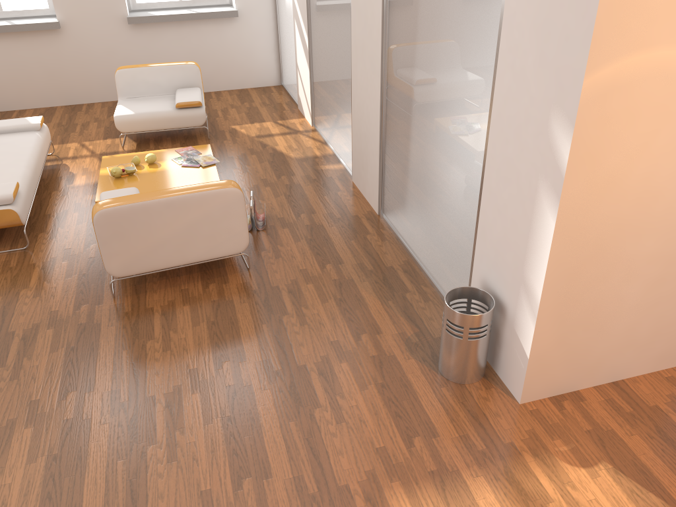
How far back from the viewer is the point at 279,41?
25.3ft

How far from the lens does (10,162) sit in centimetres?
485

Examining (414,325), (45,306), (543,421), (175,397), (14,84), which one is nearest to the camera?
(543,421)

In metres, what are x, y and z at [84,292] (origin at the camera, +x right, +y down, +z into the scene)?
(-1.66, 0.25, 3.84)

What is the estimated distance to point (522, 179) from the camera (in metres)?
2.58

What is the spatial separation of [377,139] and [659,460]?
2781 mm

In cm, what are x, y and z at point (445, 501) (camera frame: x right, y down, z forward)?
(45, 104, 246)

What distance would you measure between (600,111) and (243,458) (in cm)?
209

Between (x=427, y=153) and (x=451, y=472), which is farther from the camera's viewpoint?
(x=427, y=153)

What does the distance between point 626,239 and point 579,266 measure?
234mm

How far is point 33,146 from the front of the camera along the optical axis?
17.0 ft

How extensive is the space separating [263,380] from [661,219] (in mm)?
2059

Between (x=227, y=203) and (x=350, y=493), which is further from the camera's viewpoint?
(x=227, y=203)

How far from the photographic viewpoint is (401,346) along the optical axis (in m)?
3.32

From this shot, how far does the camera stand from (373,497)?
2.49 m

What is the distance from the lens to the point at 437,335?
3.40 meters

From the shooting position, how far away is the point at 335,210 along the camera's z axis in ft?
15.7

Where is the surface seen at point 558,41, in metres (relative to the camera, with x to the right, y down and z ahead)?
(0.83, -0.79, 2.19)

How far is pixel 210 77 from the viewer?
7734 millimetres

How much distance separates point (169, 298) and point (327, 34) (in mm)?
2993

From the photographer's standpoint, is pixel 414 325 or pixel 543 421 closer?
pixel 543 421

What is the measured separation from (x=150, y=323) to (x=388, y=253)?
5.53 feet

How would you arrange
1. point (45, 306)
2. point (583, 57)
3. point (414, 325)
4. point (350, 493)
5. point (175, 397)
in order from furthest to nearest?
point (45, 306) → point (414, 325) → point (175, 397) → point (350, 493) → point (583, 57)
